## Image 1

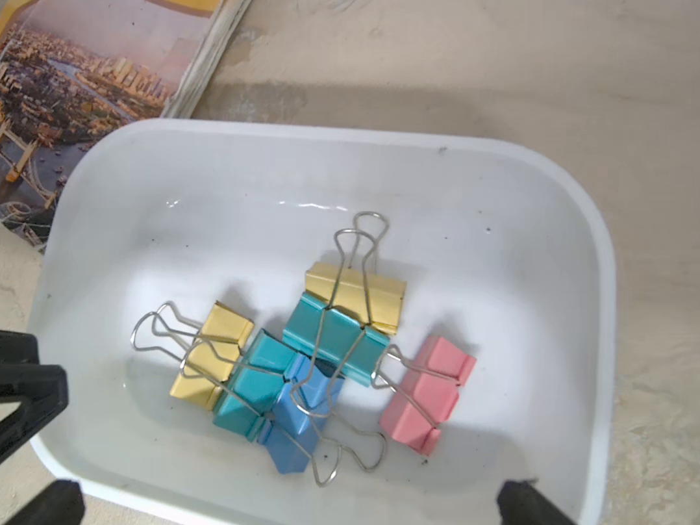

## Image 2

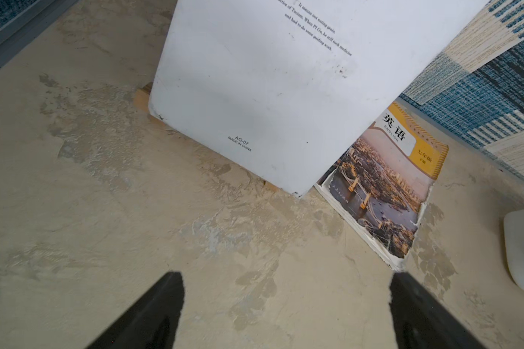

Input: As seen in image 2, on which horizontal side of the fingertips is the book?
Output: Right.
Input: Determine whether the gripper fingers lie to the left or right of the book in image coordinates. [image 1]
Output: Right.
